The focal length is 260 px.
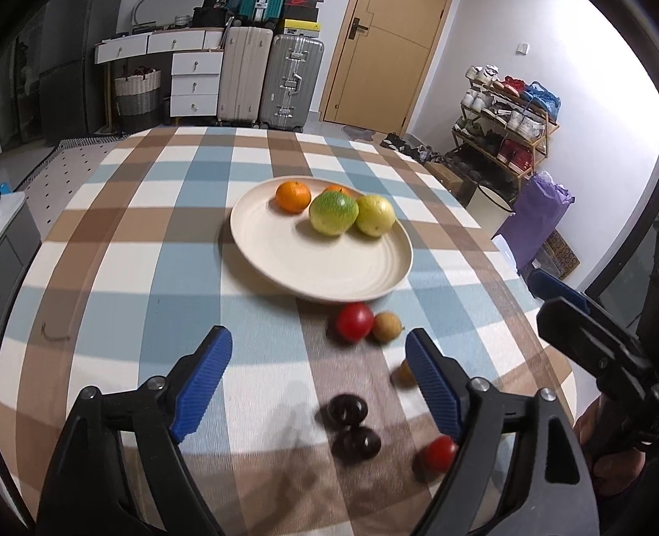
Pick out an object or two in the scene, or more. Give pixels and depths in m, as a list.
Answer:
- round cream plate [283,256]: 0.250 m
- pale yellow round fruit [375,216]: 0.279 m
- green-yellow round fruit [333,214]: 0.260 m

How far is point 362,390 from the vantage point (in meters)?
0.180

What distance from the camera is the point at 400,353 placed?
212 mm

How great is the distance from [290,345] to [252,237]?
11.9 centimetres

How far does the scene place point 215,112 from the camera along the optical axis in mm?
1467

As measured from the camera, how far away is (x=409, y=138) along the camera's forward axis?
237.9 cm

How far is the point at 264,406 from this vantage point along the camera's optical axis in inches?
6.02

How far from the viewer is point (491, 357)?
0.233 metres

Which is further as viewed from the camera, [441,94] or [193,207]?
[441,94]

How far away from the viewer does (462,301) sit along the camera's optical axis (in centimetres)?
28.1

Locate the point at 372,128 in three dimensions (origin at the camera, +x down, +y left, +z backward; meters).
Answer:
(-1.407, -0.447, -2.367)

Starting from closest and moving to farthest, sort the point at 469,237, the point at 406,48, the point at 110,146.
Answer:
the point at 469,237 → the point at 110,146 → the point at 406,48

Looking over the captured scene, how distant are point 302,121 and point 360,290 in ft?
5.911

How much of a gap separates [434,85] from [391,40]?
61.9cm

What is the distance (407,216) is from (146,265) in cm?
34.5

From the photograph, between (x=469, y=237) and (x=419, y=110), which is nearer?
(x=469, y=237)

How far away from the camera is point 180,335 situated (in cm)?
16.7

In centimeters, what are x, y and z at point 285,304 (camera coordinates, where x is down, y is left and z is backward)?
(3.0, 3.6, -21.4)
